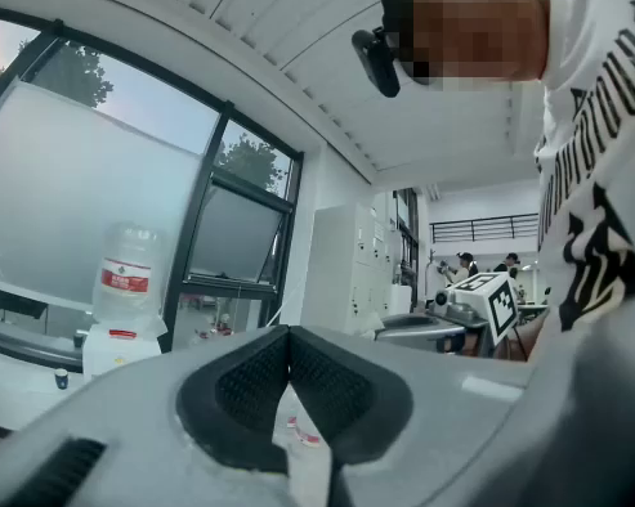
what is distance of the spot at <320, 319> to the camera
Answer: 145.8 cm.
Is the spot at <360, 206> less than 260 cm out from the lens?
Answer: Yes.
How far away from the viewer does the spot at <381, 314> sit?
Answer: 177.8 cm.
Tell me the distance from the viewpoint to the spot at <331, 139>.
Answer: 194.7 cm.
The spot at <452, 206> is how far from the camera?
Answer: 694.6 cm.
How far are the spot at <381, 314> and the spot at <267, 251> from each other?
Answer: 123.1 cm.
